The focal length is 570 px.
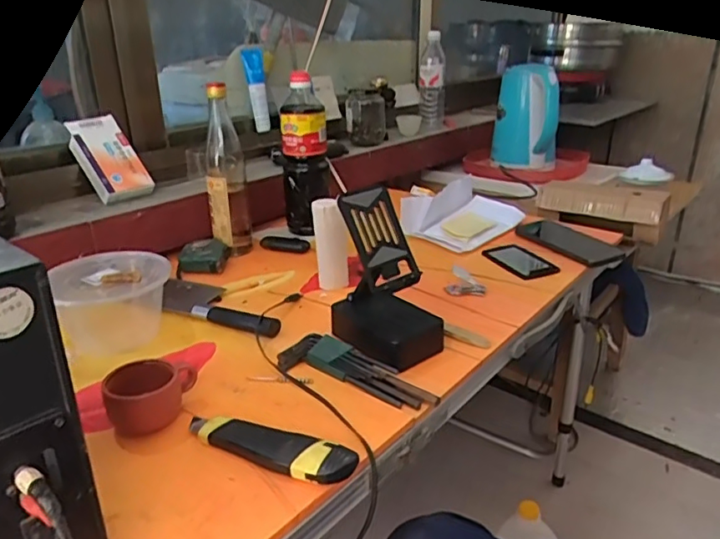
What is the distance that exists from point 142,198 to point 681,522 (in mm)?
1081

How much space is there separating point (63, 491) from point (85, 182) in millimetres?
637

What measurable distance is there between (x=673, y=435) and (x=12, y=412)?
132.2cm

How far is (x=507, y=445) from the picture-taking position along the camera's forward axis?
1173 mm

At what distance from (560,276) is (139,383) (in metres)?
0.539

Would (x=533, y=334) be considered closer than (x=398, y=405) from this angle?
No

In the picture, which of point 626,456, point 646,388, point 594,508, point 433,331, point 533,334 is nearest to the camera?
point 433,331

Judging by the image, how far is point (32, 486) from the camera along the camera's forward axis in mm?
300

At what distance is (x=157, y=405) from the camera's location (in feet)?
1.649

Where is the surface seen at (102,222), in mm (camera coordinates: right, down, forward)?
(-353, -65, 775)

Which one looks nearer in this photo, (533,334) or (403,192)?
(533,334)

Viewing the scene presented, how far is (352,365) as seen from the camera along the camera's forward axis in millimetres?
587

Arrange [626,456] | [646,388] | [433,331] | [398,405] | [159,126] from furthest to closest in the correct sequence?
[646,388] → [626,456] → [159,126] → [433,331] → [398,405]

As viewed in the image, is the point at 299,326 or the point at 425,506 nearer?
the point at 299,326

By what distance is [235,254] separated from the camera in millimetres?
908

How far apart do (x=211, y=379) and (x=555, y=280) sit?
0.457 metres

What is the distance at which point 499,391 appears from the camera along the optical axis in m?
1.360

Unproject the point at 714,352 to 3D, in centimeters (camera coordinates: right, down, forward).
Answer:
(95.1, 22.3, 151.7)

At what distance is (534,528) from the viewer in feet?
2.542

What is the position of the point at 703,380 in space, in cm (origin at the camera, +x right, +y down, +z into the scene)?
(88.1, 28.4, 144.9)

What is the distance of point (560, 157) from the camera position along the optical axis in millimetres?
1322

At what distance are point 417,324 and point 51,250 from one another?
1.624ft

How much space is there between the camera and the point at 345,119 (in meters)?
1.221
